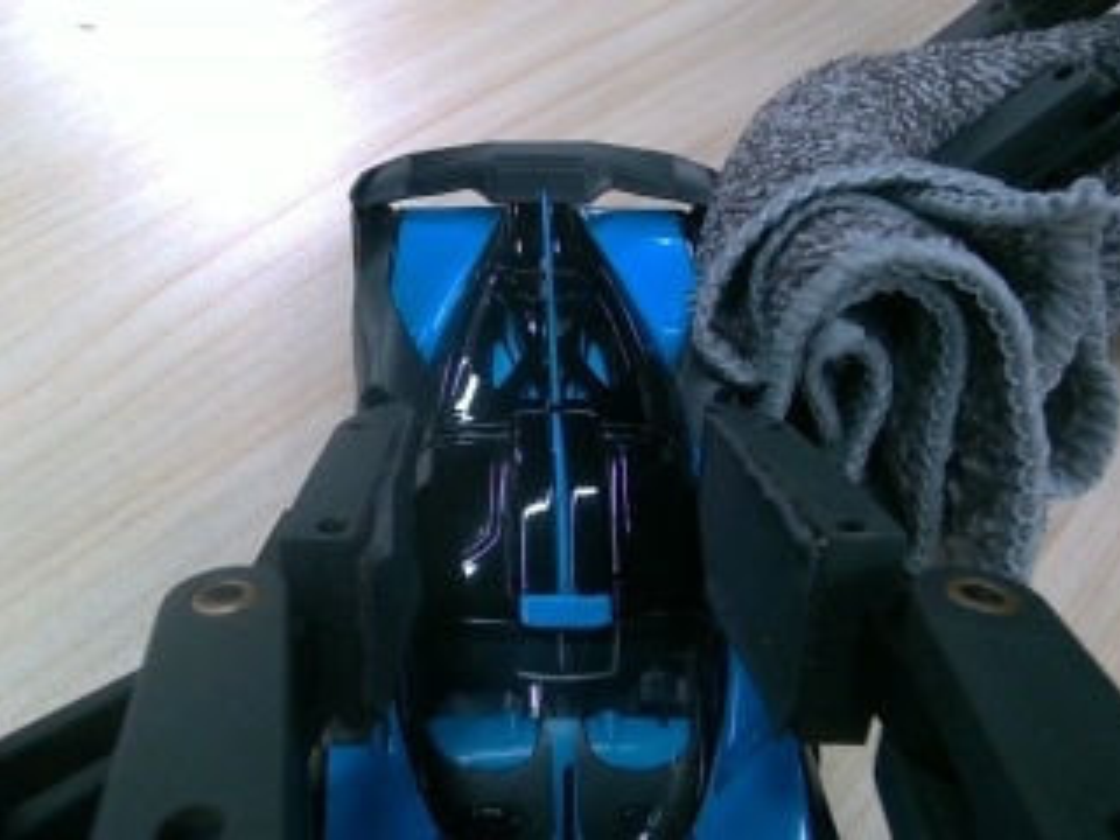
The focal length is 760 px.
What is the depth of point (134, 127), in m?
0.193
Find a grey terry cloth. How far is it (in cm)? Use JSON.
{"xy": [915, 295], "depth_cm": 10.5}
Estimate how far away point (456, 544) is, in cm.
9.4
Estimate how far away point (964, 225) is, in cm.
10.8
